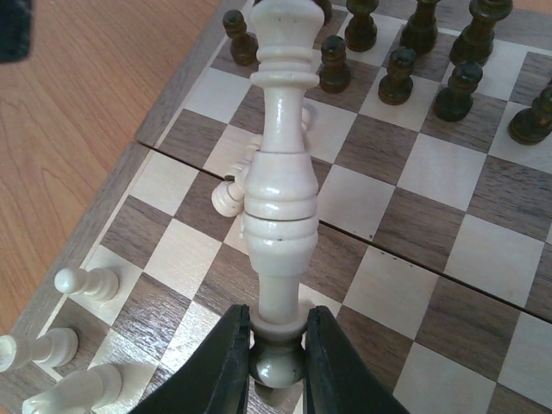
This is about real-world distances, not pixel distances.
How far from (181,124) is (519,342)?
0.184 metres

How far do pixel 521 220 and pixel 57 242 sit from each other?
0.251 meters

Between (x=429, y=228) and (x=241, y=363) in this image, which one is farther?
(x=429, y=228)

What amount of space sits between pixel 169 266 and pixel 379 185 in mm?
106

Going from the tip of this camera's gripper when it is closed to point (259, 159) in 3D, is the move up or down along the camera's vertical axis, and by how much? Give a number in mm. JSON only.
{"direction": "up", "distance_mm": 43}

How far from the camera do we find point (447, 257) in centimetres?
13.9

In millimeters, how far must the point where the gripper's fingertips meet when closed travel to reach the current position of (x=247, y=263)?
62

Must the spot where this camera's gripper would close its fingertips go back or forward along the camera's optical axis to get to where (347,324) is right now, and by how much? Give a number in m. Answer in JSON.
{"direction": "forward", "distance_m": 0.043}

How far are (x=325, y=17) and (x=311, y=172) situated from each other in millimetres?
148

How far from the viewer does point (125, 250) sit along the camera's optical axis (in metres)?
0.171

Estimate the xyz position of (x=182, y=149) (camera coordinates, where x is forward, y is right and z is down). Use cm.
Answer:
(18.2, -5.0, -3.0)

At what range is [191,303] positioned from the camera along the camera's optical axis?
155mm

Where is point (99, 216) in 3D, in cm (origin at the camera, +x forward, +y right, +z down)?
(18.0, -9.4, 0.6)

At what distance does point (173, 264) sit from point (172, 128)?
76 millimetres

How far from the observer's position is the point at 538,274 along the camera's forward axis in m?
0.130

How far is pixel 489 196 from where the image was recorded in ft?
0.470

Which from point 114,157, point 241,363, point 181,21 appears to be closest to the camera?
point 241,363

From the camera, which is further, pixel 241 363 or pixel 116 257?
pixel 116 257

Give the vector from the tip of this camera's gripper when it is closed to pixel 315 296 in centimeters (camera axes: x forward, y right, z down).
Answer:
(4.9, 1.6, 0.6)

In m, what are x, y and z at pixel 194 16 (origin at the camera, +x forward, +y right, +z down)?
(0.248, -0.060, -0.140)

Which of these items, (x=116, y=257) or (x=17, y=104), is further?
(x=17, y=104)

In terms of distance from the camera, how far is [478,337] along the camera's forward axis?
12.8cm

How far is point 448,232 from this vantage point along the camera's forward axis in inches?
5.59

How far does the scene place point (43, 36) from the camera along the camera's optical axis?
27.8cm

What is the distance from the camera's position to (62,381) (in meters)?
0.128

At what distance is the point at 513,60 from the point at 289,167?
156 millimetres

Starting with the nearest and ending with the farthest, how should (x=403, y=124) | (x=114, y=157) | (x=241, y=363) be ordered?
(x=241, y=363) < (x=403, y=124) < (x=114, y=157)
